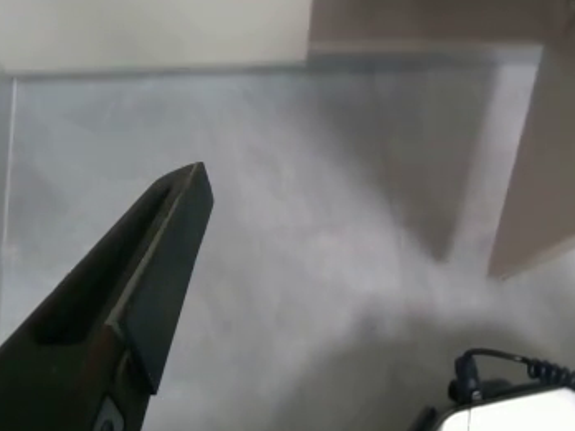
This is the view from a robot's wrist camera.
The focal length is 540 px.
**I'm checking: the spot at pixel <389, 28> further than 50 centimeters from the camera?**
yes

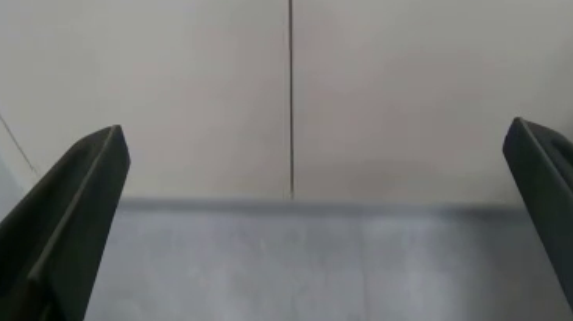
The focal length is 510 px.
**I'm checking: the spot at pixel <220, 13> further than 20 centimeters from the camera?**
yes

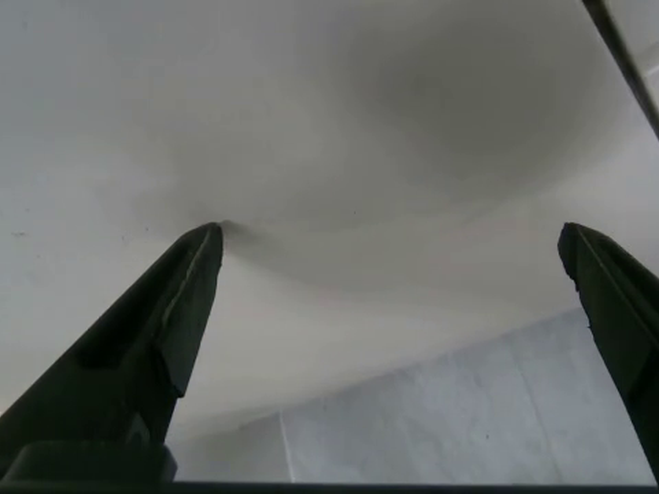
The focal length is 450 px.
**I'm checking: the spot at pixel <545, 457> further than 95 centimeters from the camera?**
no

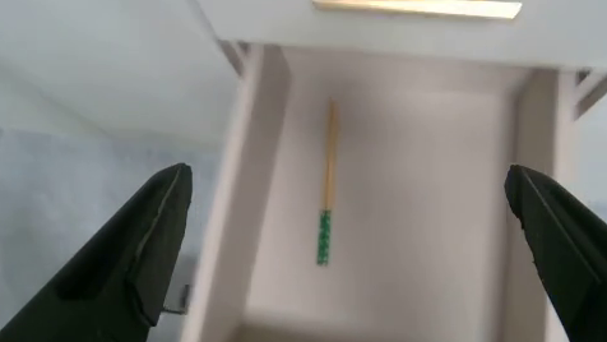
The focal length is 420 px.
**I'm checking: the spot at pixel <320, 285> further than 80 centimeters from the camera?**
no

